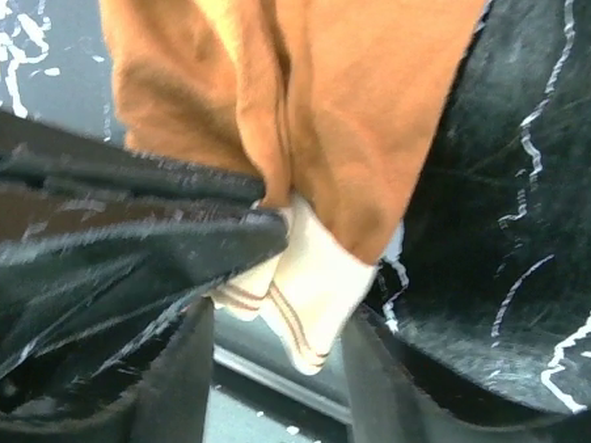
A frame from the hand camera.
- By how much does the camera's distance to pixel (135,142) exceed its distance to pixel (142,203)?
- 0.030 metres
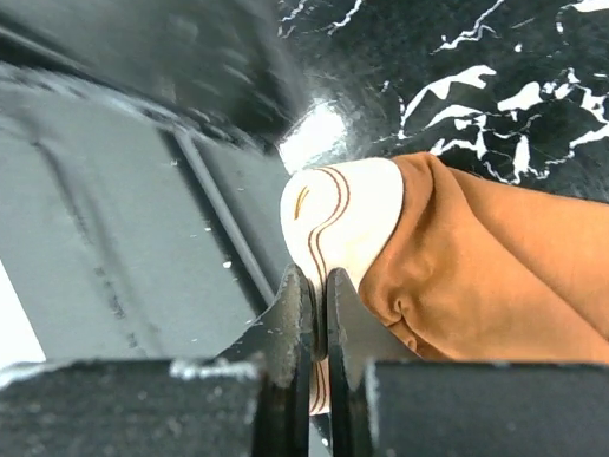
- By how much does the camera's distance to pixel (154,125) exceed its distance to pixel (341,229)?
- 0.078 metres
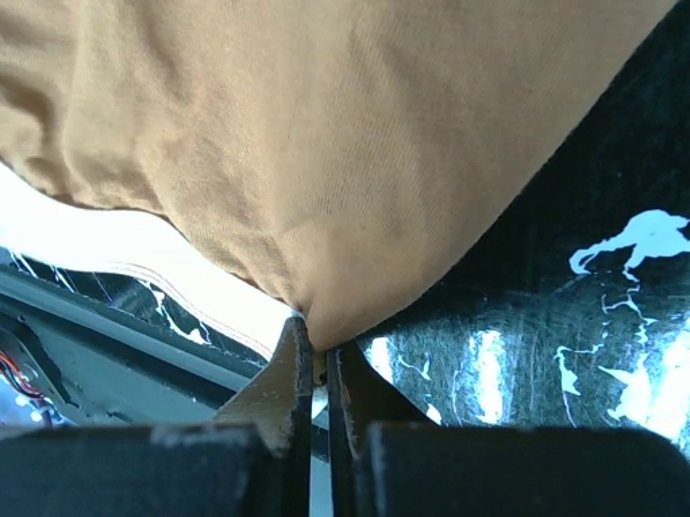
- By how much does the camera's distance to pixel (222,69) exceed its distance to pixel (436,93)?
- 0.022 metres
